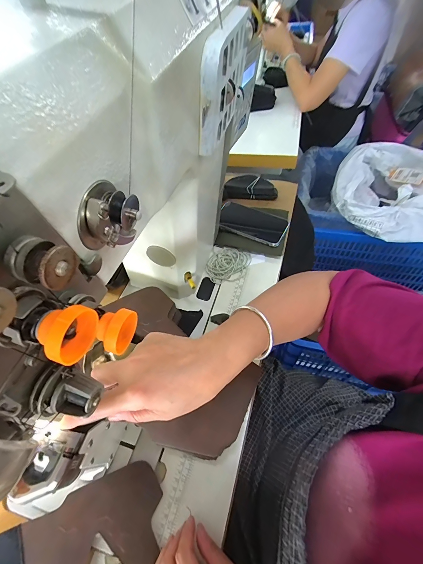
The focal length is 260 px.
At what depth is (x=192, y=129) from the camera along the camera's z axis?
0.241 m

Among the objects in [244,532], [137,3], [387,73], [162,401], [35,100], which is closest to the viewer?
[35,100]

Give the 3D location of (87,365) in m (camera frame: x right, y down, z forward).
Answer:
(-0.155, 0.105, 0.321)

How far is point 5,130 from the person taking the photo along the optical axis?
9.0 cm

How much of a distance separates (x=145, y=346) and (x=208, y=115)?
0.223m

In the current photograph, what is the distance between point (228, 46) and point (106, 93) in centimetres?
14.7

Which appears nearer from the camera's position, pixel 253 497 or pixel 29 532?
pixel 29 532

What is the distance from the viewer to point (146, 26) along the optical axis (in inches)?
6.51

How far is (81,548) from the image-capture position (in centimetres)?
31.6

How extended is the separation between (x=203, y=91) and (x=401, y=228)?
76.9 centimetres

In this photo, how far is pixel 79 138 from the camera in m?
0.117

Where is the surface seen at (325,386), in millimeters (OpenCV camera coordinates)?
(246, 225, 556)

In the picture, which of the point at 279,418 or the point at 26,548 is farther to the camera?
the point at 279,418

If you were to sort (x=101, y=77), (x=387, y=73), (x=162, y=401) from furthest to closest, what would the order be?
(x=387, y=73) > (x=162, y=401) > (x=101, y=77)

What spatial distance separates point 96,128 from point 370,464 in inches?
12.80

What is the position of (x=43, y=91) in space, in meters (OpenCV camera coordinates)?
(-0.066, -0.075, 0.101)

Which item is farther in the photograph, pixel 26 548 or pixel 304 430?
pixel 304 430

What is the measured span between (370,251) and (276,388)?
59.5cm

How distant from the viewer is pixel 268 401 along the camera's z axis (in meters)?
0.544

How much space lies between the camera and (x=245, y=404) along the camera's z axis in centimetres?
35.6

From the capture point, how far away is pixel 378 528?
205 millimetres

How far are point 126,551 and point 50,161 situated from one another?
43.2 centimetres

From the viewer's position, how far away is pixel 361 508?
22.1cm
